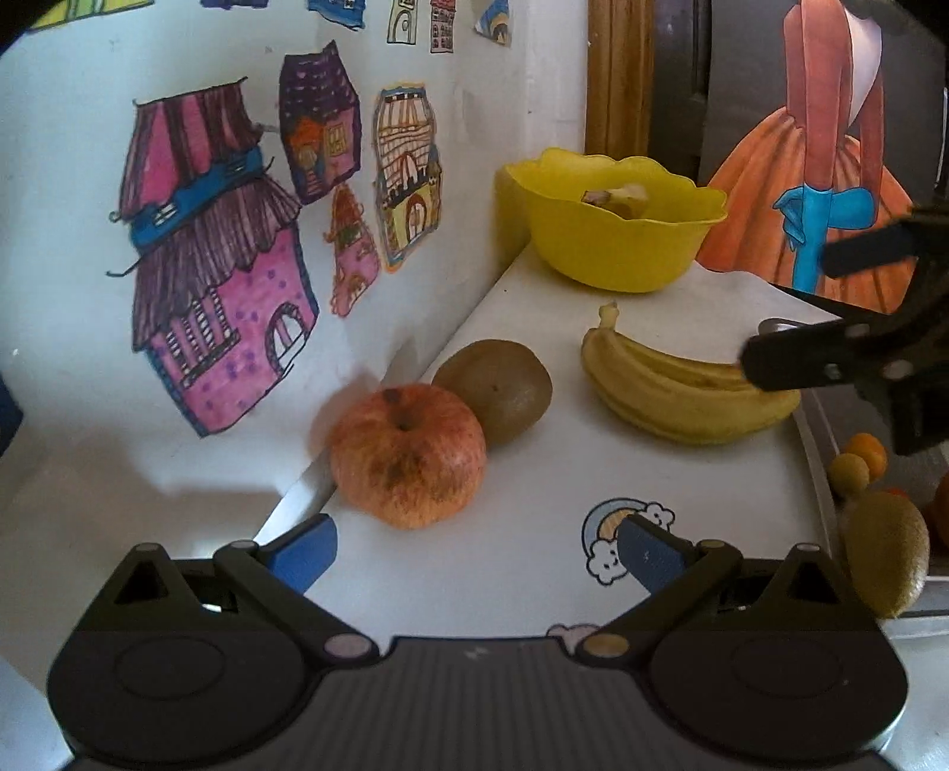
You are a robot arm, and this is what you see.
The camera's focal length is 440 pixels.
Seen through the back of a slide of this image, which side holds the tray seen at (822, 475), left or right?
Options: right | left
left
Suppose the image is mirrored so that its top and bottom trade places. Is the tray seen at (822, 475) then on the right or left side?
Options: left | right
right
